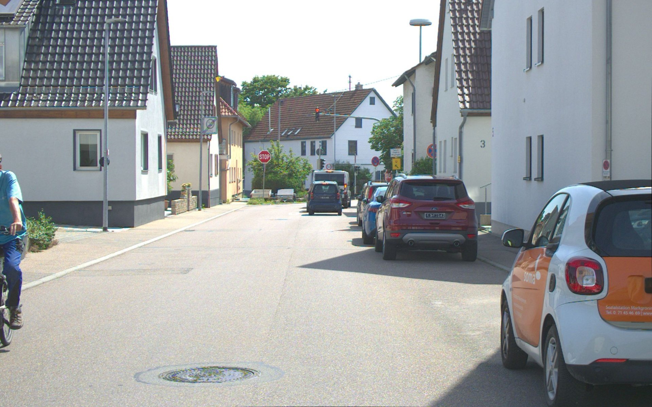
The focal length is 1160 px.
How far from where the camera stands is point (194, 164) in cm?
6650

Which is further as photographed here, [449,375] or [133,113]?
[133,113]

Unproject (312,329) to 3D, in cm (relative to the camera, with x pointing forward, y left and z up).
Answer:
(1184, 11, -131)

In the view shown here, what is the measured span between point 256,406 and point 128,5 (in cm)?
3434

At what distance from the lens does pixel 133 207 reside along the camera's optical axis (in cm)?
3826

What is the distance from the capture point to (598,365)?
724 centimetres

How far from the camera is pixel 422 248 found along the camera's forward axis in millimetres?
22693

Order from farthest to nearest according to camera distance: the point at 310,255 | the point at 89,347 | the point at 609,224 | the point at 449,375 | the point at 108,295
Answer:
the point at 310,255 > the point at 108,295 > the point at 89,347 > the point at 449,375 > the point at 609,224

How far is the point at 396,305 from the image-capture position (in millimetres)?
14273

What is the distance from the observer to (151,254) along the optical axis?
24721 millimetres

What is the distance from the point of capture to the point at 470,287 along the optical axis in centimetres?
1707

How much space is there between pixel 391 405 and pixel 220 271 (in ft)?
38.4

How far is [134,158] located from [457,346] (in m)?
28.4

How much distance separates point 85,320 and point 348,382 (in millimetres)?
4910

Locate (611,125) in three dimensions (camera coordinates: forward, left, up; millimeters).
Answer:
(20870, -5151, 1317)

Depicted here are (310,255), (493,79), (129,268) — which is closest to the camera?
(129,268)

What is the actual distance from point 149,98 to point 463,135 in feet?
35.3

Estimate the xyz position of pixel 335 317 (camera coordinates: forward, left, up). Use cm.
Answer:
(1297, -13, -131)

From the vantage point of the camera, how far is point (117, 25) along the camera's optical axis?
113ft

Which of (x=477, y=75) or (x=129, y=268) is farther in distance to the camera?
(x=477, y=75)

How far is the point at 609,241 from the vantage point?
7.51 meters

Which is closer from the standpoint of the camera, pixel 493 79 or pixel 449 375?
pixel 449 375

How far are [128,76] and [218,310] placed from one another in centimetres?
2611
